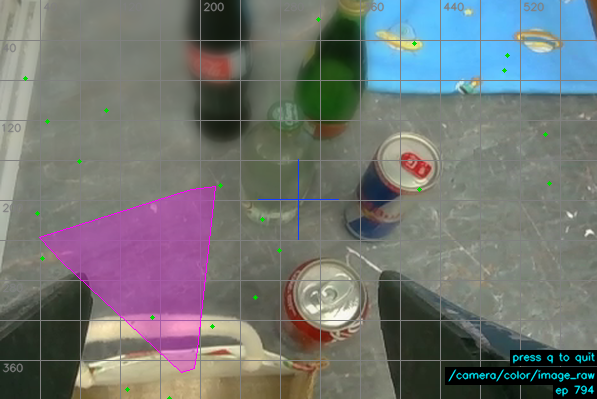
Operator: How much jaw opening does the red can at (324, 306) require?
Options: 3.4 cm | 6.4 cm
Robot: 6.4 cm
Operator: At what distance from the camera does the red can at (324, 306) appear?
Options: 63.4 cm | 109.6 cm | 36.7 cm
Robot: 36.7 cm
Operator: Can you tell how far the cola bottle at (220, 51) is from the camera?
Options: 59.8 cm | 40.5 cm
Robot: 40.5 cm
